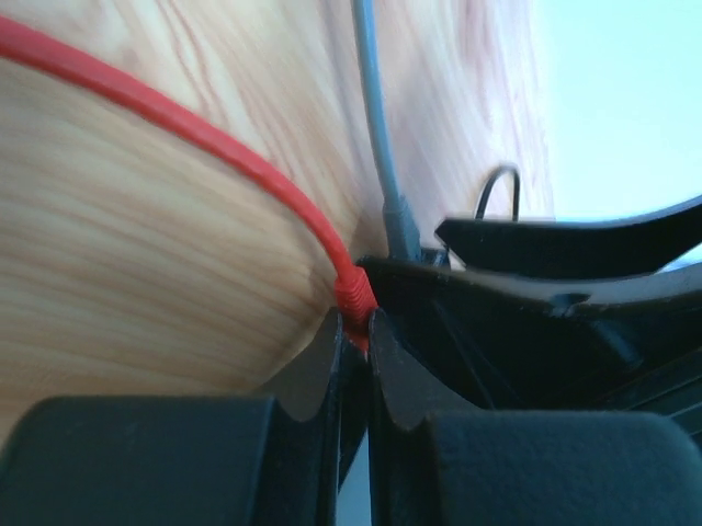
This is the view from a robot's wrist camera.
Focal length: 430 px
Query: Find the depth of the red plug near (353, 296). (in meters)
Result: 0.139 meters
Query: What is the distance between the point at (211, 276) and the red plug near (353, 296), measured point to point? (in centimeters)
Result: 4.8 centimeters
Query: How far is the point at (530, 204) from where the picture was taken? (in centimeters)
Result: 48.8 centimeters
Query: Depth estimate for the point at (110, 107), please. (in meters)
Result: 0.082 meters
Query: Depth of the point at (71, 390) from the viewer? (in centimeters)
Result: 8.2 centimeters
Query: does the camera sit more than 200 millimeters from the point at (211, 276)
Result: no
